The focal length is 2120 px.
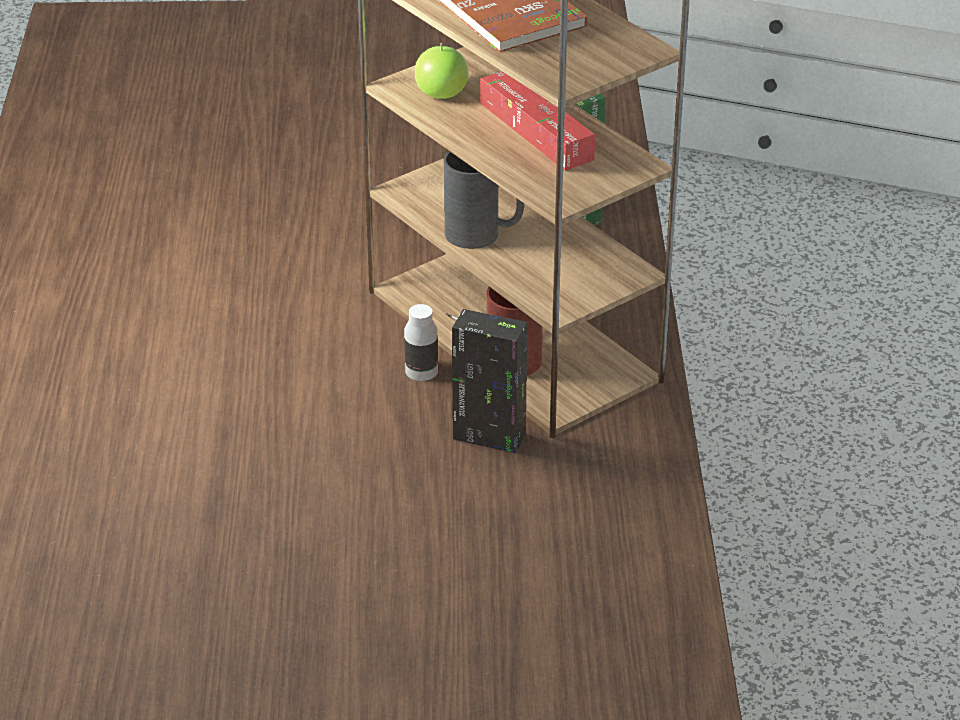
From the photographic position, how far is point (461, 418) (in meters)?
2.634

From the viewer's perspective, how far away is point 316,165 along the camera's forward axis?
3163 millimetres

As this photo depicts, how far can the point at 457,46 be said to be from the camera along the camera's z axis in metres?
3.446

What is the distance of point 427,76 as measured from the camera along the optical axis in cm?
264.4

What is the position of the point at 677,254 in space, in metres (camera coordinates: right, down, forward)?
(0.386, -0.206, 4.144)

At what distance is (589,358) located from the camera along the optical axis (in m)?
2.776

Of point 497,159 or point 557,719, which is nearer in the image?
point 557,719

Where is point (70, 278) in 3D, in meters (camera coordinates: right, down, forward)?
(-0.567, -0.113, 2.934)

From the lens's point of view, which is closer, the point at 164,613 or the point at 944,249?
the point at 164,613

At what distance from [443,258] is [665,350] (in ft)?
1.300

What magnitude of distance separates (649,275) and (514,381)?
0.230 metres

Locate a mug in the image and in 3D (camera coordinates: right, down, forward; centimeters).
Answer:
(472, 205), at (-0.9, -19.4, 265.6)

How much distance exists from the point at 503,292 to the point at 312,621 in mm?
492

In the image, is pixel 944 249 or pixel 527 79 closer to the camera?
pixel 527 79

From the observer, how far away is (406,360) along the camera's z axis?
2.748 m

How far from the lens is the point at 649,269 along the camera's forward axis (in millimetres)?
2661

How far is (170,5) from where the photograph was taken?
139.99 inches

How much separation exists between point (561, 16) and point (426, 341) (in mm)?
567
